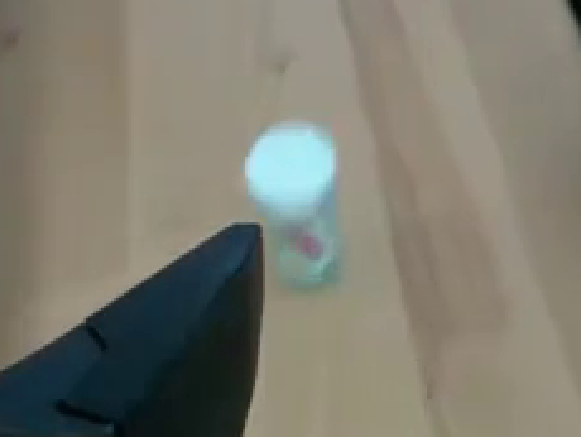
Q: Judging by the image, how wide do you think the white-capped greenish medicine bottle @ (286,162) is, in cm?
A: 2.3
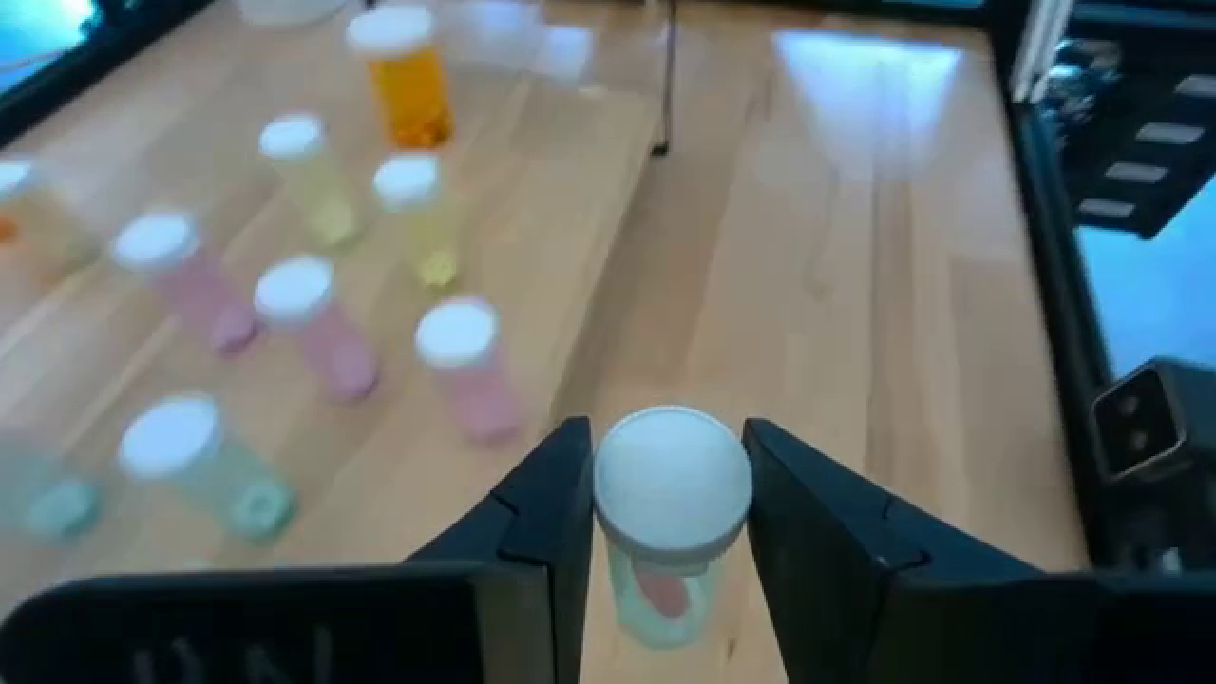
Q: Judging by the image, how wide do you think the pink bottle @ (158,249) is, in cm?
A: 2.7
